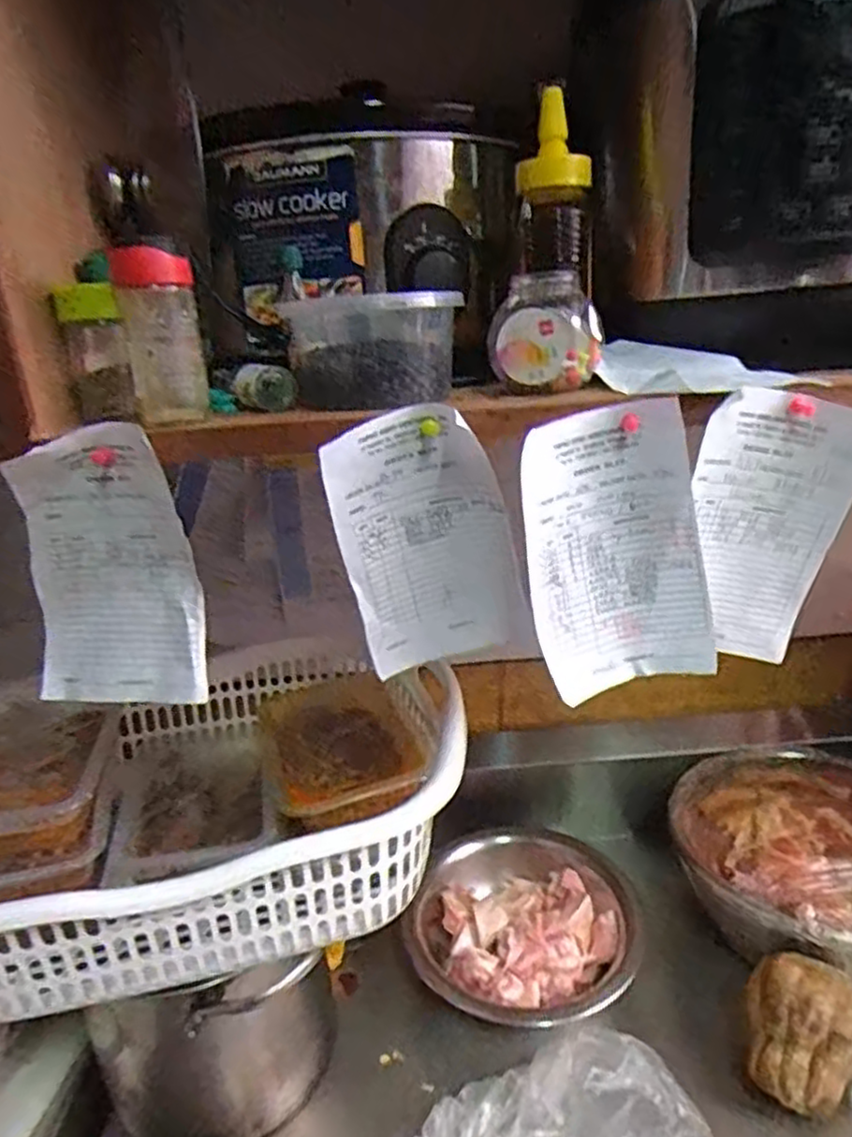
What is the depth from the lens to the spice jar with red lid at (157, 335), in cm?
41.1
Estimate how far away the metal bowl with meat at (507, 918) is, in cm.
75.5
